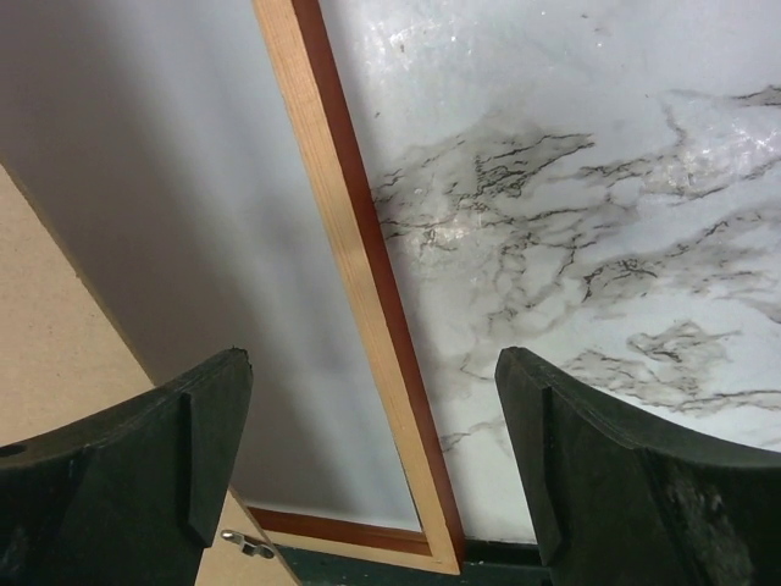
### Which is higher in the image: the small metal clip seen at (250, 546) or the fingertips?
The fingertips.

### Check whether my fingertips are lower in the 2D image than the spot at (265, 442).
No.

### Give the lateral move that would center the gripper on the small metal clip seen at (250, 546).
5.3 centimeters to the left.

